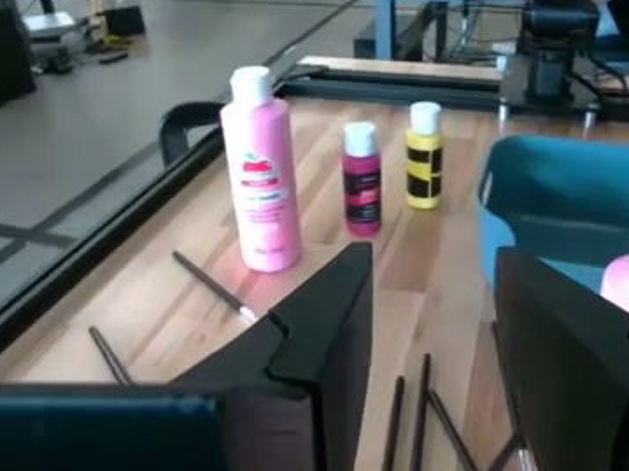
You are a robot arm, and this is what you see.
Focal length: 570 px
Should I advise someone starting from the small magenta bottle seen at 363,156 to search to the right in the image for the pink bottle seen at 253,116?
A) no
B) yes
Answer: A) no
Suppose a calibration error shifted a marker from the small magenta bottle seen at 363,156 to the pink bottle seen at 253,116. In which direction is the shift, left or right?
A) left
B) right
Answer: A) left
